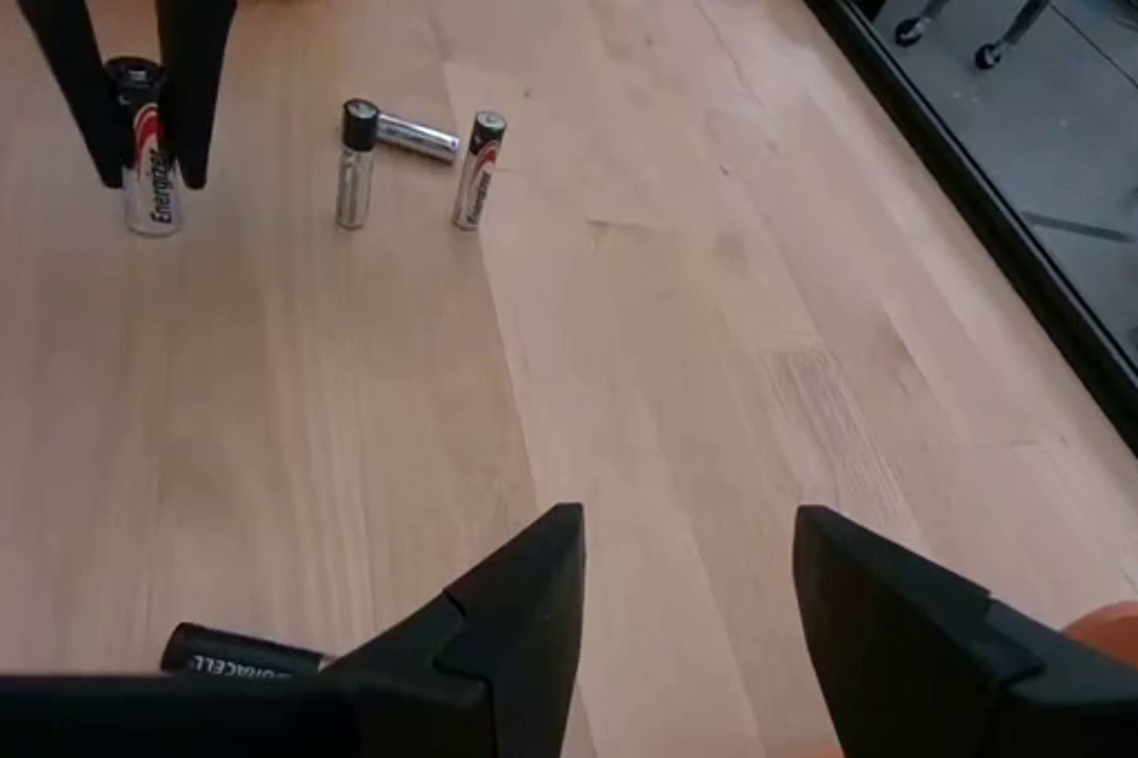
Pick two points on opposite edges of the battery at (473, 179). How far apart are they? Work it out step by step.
Real size ≈ 4.1 cm
Opposite edges: (460, 228), (493, 112)
Size in pixels = √((493 − 460)² + (228 − 112)²) = 121 px
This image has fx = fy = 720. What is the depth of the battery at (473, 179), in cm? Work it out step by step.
Distance = focal length × real size / size in pixels = 720 × 4.1 / 121 = 24.4 cm
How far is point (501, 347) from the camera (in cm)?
22.4
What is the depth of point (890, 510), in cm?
24.5
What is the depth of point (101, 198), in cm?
20.3
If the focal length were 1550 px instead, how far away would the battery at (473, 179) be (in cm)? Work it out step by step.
Distance = focal length × real size / size in pixels = 1550 × 4.1 / 121 = 52.5 cm
